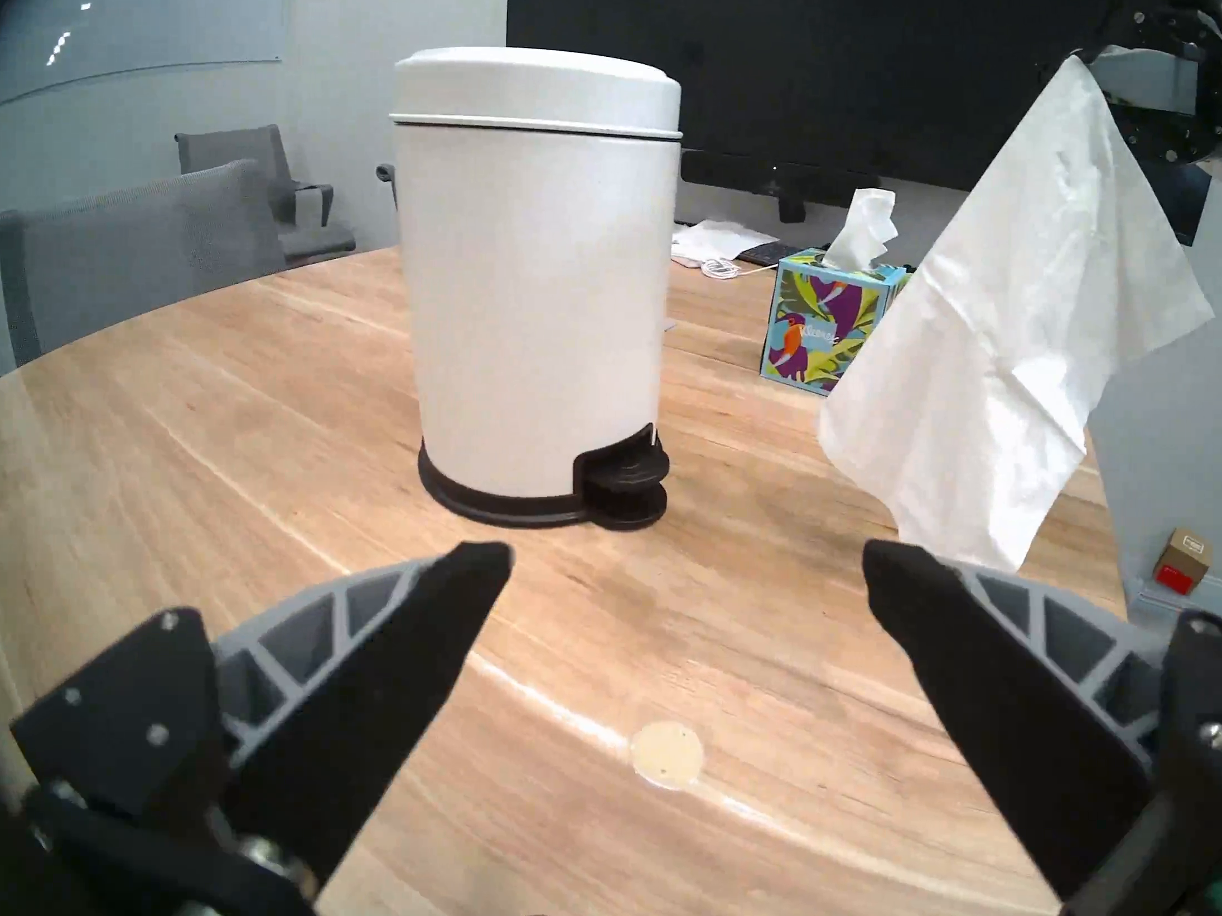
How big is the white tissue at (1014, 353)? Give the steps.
True size ~ 18.1 cm
Opposite edges: (893, 515), (1145, 180)
Apparent size = sqrt((1145 - 893)**2 + (515 - 180)**2) = 419 px
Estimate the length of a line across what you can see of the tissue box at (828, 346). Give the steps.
True size ~ 12.8 cm
Opposite edges: (819, 393), (844, 271)
Apparent size = sqrt((844 - 819)**2 + (393 - 271)**2) = 125 px
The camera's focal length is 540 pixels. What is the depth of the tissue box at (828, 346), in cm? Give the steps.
Depth = focal length * true size / apparent size = 540 * 12.8 / 125 = 55.3 cm
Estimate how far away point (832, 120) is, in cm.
110.9
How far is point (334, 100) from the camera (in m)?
1.863
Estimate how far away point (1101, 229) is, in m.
0.200
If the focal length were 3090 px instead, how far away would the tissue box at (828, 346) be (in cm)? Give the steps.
Depth = focal length * true size / apparent size = 3090 * 12.8 / 125 = 316.4 cm
